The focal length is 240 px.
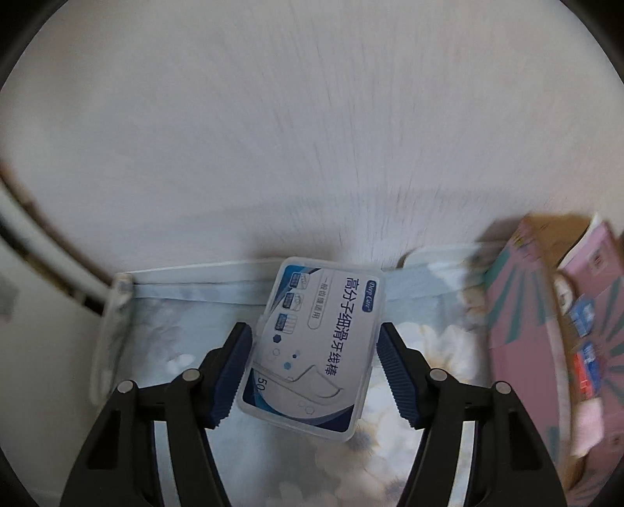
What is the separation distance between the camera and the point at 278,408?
9.0 cm

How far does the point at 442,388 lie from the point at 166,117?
18.9 centimetres

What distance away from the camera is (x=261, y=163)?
0.145 meters

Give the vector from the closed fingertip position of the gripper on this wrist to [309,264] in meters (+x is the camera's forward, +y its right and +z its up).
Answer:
(0.000, -0.002, 0.034)

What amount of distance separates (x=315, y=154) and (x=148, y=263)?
0.233 m

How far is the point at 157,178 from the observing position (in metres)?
0.147

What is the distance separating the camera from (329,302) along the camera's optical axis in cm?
11.7

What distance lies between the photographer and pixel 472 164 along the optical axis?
0.445ft

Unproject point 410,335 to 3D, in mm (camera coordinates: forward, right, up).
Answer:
(203, 93, -70)

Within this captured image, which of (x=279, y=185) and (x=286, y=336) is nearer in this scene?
(x=286, y=336)

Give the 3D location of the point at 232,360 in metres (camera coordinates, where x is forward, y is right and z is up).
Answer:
(0.083, -0.030, -0.038)

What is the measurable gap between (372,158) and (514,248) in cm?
13.1

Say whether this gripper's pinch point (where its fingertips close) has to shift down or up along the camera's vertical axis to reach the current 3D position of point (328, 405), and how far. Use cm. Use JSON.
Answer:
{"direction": "down", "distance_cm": 2.5}

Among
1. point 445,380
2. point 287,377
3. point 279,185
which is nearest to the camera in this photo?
point 445,380

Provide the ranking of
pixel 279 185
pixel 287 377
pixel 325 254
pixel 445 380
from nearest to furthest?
pixel 445 380
pixel 287 377
pixel 279 185
pixel 325 254

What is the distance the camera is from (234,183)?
0.517 ft

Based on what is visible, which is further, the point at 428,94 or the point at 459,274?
the point at 459,274

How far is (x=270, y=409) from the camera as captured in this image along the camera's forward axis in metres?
0.090

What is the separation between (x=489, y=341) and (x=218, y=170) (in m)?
0.267

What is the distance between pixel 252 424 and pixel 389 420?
12.6 cm

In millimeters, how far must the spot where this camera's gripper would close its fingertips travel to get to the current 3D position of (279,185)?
96

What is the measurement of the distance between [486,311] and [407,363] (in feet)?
0.563

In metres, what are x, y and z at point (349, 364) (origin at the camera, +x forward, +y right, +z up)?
(0.099, 0.017, -0.046)

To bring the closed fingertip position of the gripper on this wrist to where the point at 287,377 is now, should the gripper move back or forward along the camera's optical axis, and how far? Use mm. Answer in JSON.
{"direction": "back", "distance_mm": 30}

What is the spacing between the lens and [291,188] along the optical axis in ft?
0.538

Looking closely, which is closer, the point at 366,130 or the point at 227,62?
the point at 227,62

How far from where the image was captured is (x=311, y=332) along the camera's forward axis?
0.110 metres
